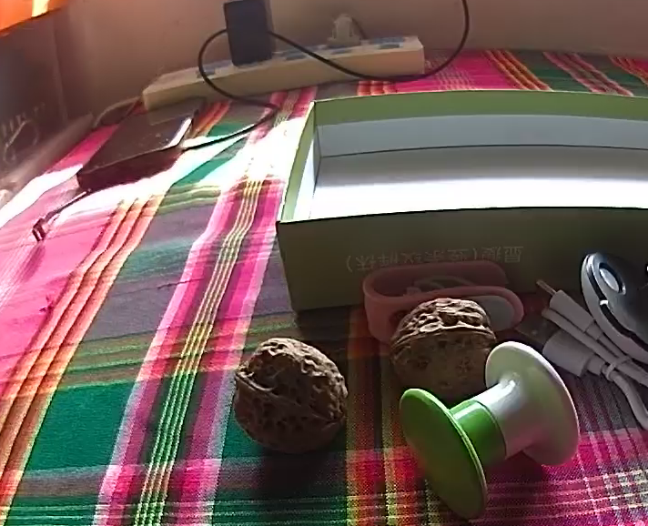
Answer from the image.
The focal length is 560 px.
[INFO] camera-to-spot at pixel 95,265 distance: 26.8 cm
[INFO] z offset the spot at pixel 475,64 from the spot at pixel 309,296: 32.0 cm
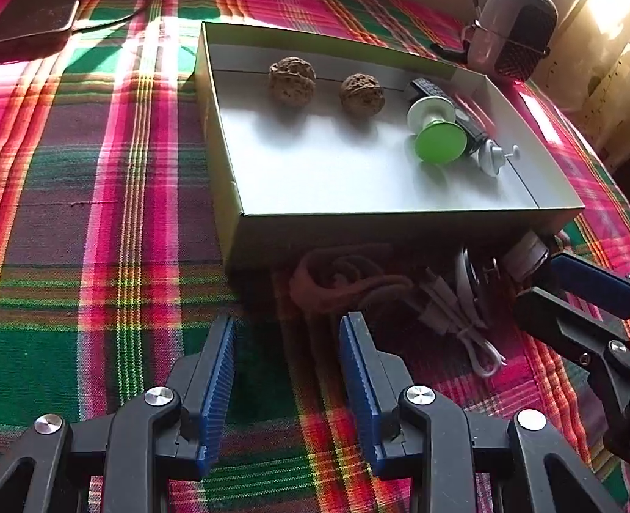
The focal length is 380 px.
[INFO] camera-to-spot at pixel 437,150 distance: 21.9 cm
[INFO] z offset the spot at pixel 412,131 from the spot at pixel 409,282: 9.2 cm
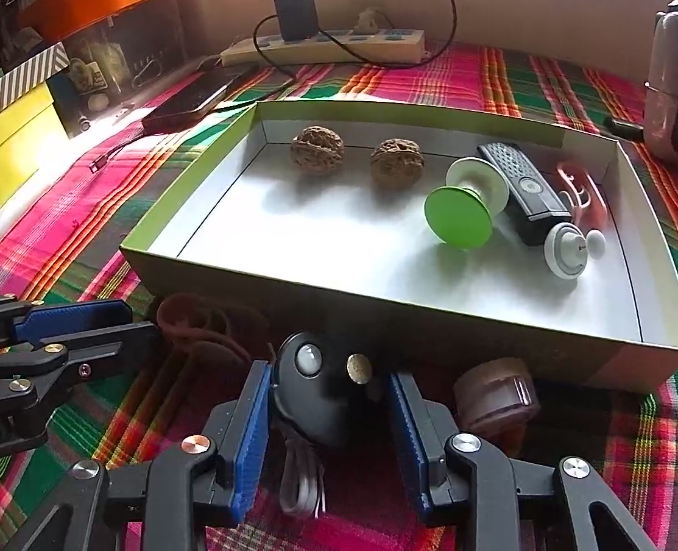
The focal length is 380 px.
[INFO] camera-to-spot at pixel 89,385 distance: 14.6 cm
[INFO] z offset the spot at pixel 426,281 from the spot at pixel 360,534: 6.3 cm
